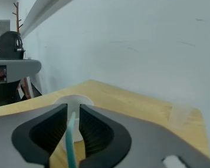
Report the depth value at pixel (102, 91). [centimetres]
about 46.6 centimetres
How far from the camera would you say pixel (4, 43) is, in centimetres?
about 33.6 centimetres
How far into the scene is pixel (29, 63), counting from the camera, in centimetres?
about 9.6 centimetres
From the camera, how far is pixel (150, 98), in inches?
about 16.3 inches
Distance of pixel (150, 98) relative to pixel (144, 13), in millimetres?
about 358 millimetres
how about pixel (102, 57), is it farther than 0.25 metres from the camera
yes
